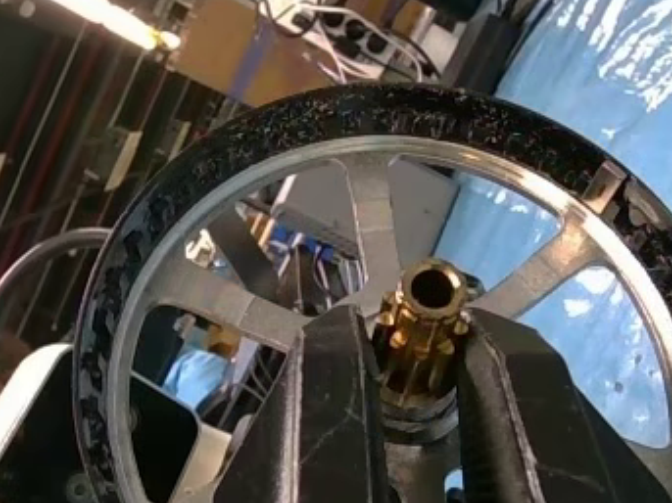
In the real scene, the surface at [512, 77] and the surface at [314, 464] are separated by 85.7 cm, point to point.
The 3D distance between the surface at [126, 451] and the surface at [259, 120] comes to 5.5 cm.
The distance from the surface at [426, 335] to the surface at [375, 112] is 3.4 cm.
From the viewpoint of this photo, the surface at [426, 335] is 9.6 cm away.
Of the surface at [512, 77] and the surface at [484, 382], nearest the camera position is the surface at [484, 382].
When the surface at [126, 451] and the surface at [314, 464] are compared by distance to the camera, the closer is the surface at [314, 464].
